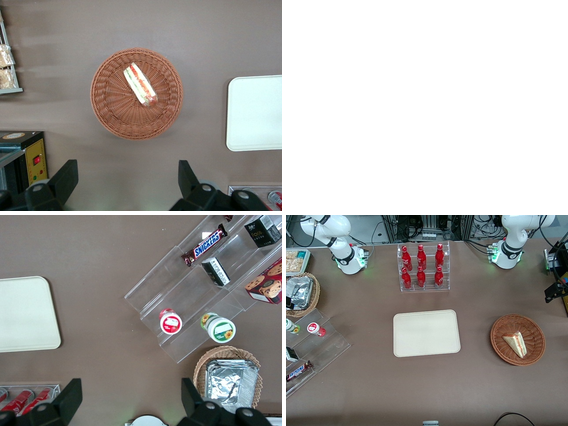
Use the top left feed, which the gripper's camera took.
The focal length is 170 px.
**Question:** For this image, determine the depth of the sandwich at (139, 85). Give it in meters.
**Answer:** It's about 0.485 meters away.

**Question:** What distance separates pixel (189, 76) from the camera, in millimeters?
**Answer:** About 579 millimeters.

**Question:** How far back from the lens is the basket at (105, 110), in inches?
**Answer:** Approximately 22.9 inches.

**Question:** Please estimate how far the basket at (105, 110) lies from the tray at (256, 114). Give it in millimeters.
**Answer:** approx 526 millimeters

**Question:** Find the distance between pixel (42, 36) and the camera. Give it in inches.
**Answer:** Roughly 22.3 inches.

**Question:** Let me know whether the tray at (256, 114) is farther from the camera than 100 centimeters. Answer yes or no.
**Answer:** No

